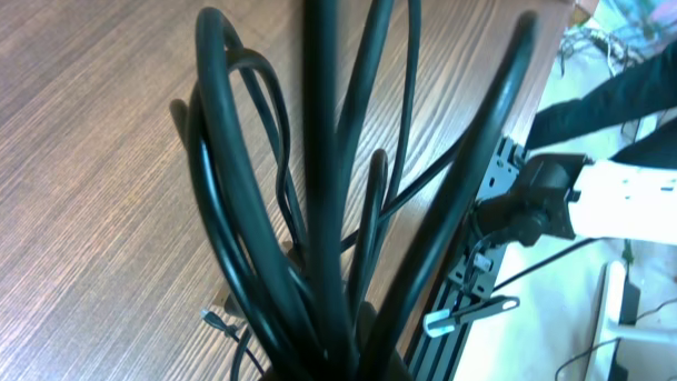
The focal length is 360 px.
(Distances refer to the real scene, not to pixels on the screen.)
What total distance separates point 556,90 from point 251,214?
2184mm

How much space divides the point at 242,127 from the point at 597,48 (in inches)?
94.04

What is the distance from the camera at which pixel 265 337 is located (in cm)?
6.7

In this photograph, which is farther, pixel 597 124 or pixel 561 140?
pixel 561 140

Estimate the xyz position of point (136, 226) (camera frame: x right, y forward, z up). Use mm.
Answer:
(-215, 382, -38)

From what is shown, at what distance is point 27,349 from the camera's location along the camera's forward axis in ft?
1.084

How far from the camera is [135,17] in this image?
17.34 inches

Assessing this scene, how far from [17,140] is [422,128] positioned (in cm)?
48.0

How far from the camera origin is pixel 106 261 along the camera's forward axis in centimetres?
36.6

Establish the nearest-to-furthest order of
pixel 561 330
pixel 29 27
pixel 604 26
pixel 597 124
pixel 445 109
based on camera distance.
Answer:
pixel 29 27 < pixel 445 109 < pixel 597 124 < pixel 561 330 < pixel 604 26

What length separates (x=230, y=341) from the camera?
1.248 ft

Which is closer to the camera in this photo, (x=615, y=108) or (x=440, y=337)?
(x=440, y=337)

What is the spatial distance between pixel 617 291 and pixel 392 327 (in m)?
1.925

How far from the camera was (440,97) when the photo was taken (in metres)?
0.546

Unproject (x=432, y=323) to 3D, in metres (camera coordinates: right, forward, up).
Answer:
(0.113, 0.429, -0.160)

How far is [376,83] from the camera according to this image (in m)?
0.517

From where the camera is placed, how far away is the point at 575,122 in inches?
44.59

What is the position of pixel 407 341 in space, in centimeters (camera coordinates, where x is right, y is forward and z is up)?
(8.4, 43.5, -18.4)

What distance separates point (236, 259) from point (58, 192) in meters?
0.405

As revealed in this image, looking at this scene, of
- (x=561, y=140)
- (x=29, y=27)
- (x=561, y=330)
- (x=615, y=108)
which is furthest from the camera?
(x=561, y=330)

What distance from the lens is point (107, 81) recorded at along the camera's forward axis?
41.1 cm

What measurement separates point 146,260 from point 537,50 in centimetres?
69.8

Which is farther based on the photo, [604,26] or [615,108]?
[604,26]
